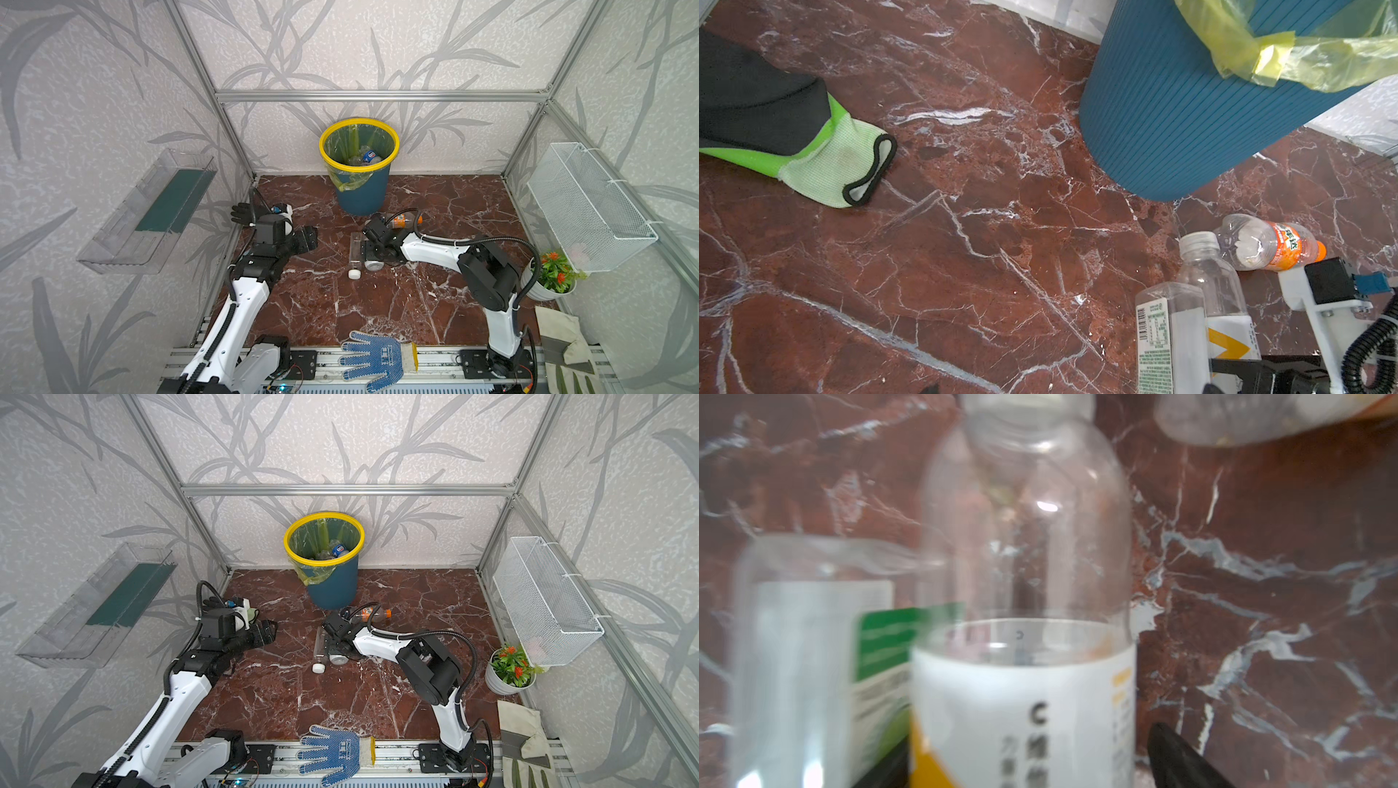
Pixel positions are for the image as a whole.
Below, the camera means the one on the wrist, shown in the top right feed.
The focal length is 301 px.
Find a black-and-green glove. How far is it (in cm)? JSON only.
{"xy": [736, 105], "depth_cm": 24.3}
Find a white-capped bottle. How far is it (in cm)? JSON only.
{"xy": [1166, 360], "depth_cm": 25.4}
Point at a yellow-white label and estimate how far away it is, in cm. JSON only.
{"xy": [1233, 338], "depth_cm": 27.3}
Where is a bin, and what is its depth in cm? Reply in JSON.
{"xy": [1162, 118], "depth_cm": 27.3}
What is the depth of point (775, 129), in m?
0.252
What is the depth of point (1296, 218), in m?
0.473
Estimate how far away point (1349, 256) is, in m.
0.484
